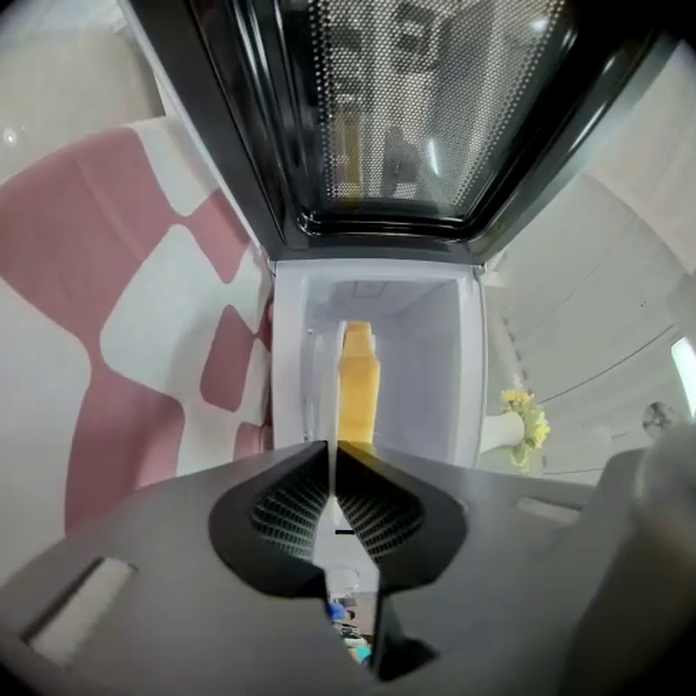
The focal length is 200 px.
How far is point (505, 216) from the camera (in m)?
0.124
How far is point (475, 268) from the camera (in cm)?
19.8
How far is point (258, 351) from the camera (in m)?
0.214
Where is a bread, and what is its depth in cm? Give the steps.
Location: (356, 388)
Edge pixels: (338, 382), (378, 383)
Span in pixels = √((378 − 338)² + (383 − 382)²) = 40 px
Physical span ≈ 2.2 cm
Distance from the camera = focal length × physical span / span in pixels = 200 × 2.2 / 40 = 11.0 cm
